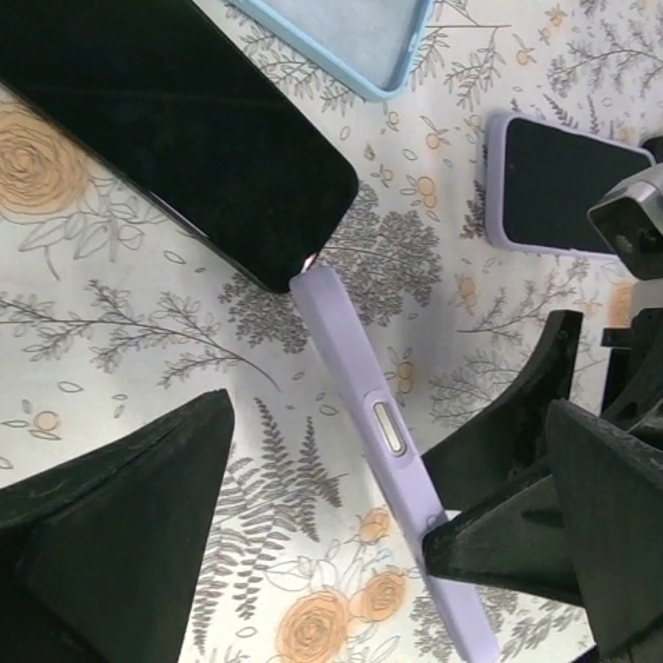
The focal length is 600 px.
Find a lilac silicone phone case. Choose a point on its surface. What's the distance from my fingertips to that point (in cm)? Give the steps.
Where the fingertips would meet: pixel (383, 412), depth ≈ 14.9 cm
Lilac silicone phone case: pixel (318, 289), depth ≈ 17.6 cm
Forward = object depth - fingertip depth = 17.6 - 14.9 = 2.7 cm
Right of the fingertips ≈ -2.0 cm
Down from the fingertips ≈ -3.3 cm
Total distance = √(forward² + right² + down²) = √(2.7² + (-2.0)² + (-3.3)²) = 4.7 cm
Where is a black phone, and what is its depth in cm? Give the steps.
Pixel: (558, 166)
Edge pixels: (540, 252), (575, 131)
Size in the image = √((575 - 540)² + (252 - 131)²) = 126 px
True size ≈ 7.7 cm
Depth = focal length × true size / size in the image = 600 × 7.7 / 126 = 36.7 cm
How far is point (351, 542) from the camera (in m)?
0.296
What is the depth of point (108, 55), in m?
0.211
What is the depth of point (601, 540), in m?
0.111
